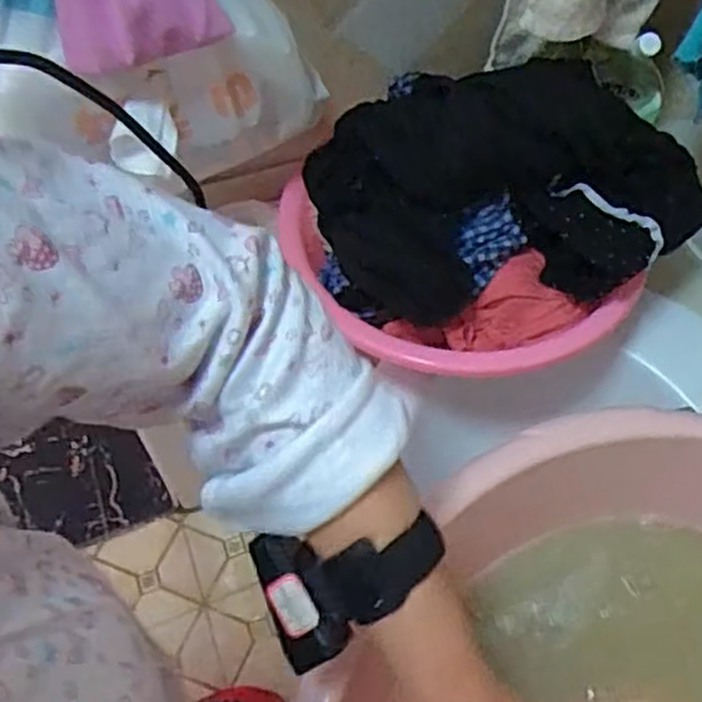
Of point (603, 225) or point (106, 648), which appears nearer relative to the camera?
point (106, 648)

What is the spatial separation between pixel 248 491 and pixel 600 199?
42.1 centimetres

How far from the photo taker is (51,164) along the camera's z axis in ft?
0.994

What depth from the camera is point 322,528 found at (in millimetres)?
373

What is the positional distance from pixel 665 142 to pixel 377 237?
0.258m

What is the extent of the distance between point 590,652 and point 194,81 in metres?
0.496

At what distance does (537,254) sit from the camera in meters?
0.682

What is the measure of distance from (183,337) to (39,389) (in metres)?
0.059

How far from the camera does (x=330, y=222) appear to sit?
68.0 cm

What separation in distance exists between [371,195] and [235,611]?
92.0 centimetres

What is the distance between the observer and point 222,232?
1.150 feet

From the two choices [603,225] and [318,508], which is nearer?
[318,508]

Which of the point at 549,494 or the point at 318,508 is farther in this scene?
the point at 549,494

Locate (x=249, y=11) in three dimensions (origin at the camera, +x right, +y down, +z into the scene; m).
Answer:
(-0.074, -0.250, 0.572)

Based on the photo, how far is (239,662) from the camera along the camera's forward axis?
1355 millimetres

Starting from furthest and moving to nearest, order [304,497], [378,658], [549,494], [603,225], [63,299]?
[603,225], [549,494], [378,658], [304,497], [63,299]

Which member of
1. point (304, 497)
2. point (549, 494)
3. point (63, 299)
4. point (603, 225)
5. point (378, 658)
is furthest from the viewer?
point (603, 225)

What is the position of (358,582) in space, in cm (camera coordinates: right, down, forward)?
(0.5, 10.5, 37.3)

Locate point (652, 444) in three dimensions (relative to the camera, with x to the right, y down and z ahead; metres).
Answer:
(0.203, 0.063, 0.518)

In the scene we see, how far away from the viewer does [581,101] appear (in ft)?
2.065

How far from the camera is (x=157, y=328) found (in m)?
0.315

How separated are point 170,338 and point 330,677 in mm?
238

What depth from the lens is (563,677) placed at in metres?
0.543
